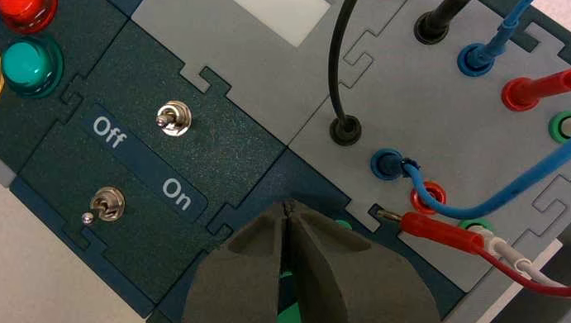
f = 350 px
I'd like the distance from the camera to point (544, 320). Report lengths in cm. About 15.7 centimeters.
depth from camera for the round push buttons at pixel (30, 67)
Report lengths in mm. About 158 millimeters.
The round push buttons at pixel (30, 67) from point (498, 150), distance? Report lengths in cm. About 21.4 centimeters.
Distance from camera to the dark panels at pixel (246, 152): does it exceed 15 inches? No.
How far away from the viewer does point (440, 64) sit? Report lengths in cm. About 15.2 centimeters.
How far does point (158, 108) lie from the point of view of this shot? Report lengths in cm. About 16.3 centimeters.
